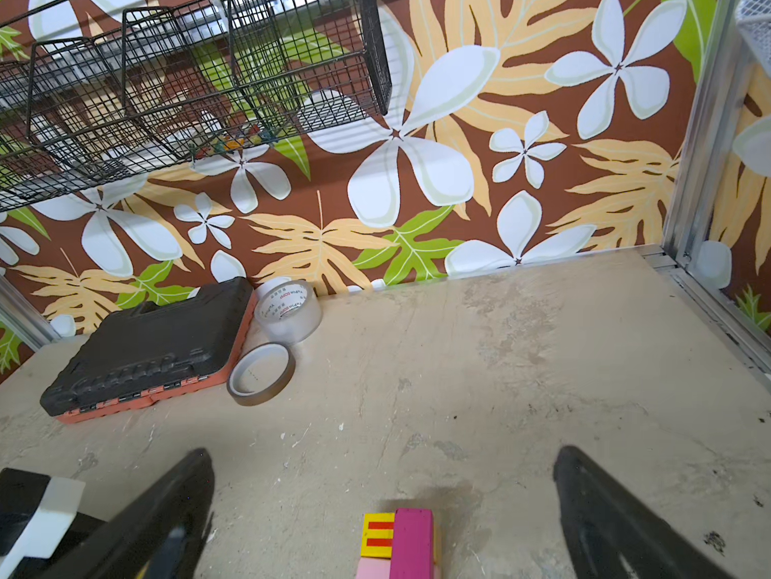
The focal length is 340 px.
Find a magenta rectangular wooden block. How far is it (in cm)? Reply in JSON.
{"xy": [411, 524], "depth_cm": 26.0}
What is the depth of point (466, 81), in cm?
42.8
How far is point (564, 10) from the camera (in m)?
0.38
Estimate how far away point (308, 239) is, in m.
0.57
